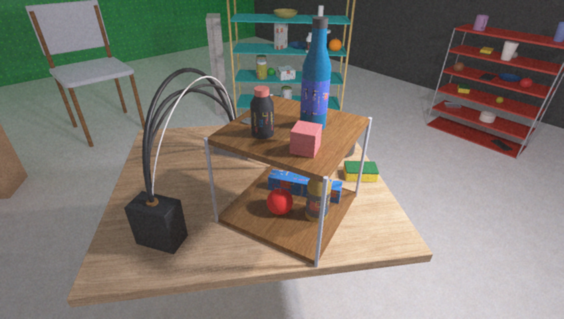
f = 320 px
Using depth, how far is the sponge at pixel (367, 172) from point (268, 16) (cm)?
Approximately 160.0 cm.
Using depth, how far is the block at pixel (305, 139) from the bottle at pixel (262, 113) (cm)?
Approximately 10.9 cm.
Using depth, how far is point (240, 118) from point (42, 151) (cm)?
Approximately 208.7 cm.
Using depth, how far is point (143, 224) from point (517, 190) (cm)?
Approximately 208.2 cm.
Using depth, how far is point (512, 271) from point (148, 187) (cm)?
Approximately 157.0 cm.
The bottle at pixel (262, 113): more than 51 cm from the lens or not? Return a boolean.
True
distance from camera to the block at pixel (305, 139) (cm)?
Approximately 61.7 cm.
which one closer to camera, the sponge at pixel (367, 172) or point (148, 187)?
Point (148, 187).
